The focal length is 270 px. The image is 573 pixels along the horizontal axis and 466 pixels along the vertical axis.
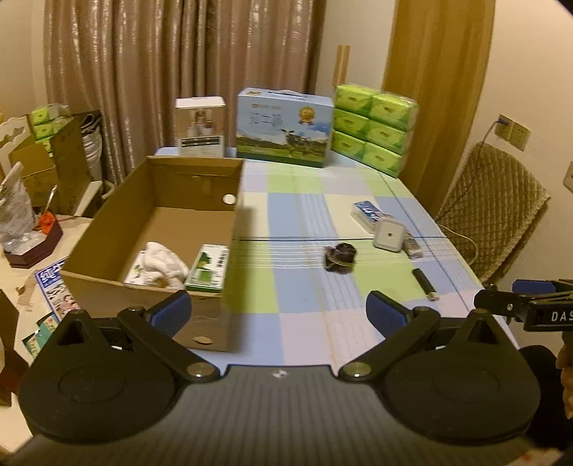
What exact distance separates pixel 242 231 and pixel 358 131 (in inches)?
21.58

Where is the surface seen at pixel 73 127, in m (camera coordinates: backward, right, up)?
(-0.987, -1.040, 0.508)

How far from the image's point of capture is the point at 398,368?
2.25 inches

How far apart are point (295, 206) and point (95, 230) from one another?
0.44m

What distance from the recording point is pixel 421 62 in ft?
2.37

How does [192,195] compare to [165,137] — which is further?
[165,137]

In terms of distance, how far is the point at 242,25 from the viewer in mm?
1200

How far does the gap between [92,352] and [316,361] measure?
0.34 metres

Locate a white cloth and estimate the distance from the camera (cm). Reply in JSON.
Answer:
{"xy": [163, 264], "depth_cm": 36.5}

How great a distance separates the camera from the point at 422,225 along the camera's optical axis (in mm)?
628

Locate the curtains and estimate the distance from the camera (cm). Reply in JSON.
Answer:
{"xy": [172, 72], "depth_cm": 127.9}

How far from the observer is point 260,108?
709mm

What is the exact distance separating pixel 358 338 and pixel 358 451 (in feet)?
1.23

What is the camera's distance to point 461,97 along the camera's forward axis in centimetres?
81.9

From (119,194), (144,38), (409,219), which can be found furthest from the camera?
(144,38)

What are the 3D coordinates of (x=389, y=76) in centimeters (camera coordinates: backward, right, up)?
(-75.8, 37.8, 51.9)

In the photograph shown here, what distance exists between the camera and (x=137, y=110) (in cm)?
141.3

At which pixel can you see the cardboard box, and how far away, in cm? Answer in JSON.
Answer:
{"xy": [158, 229], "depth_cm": 51.7}

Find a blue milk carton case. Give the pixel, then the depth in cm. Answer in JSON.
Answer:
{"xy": [285, 127], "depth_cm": 74.0}

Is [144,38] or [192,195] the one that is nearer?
[192,195]

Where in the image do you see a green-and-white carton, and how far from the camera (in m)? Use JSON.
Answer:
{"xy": [210, 267], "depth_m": 0.399}

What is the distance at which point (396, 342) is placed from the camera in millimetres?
71

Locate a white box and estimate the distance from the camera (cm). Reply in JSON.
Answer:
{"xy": [201, 126], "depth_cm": 67.2}
